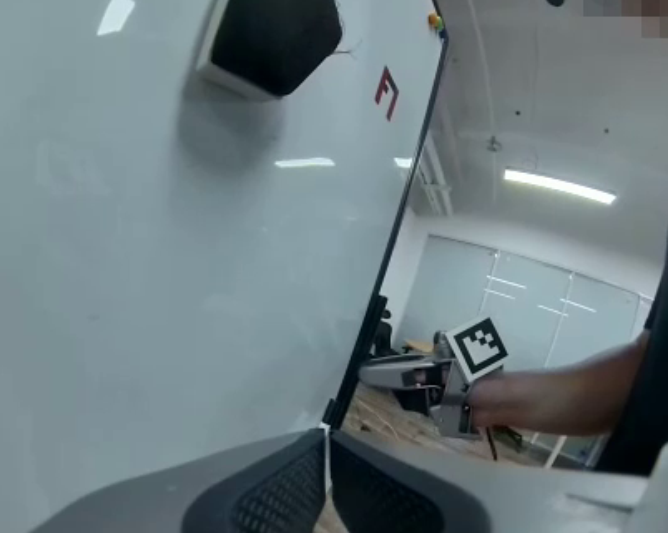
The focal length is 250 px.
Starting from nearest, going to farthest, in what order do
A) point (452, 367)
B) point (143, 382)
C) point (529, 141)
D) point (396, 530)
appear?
point (396, 530) → point (143, 382) → point (452, 367) → point (529, 141)

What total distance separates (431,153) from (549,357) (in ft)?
10.108

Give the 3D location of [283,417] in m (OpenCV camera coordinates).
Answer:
(-0.062, 0.185, 0.268)

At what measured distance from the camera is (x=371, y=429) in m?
2.170

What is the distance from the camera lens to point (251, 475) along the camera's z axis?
5.8 cm

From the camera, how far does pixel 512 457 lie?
204.6 cm

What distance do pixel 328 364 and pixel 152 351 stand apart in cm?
24.4

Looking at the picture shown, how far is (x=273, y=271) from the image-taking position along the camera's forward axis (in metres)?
0.211

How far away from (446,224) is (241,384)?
13.649 feet

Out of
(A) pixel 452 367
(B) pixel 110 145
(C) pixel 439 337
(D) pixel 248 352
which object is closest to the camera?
(B) pixel 110 145

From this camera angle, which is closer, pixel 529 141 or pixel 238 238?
pixel 238 238

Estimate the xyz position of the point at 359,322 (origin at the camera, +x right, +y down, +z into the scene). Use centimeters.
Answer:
(4.1, 8.7, 38.2)

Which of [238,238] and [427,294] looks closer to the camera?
[238,238]

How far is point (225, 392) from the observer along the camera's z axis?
0.188 metres

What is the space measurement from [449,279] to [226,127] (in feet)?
12.981

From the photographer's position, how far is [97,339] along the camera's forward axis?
0.338 feet

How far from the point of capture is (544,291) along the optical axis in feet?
9.767

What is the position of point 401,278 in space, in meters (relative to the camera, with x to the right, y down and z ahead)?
(1.059, 0.170, 3.904)

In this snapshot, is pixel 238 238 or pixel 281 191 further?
pixel 281 191

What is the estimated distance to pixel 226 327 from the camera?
0.592ft

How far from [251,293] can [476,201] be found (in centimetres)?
429.3

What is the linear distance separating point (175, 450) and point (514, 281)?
161.01 inches

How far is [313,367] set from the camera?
299 millimetres
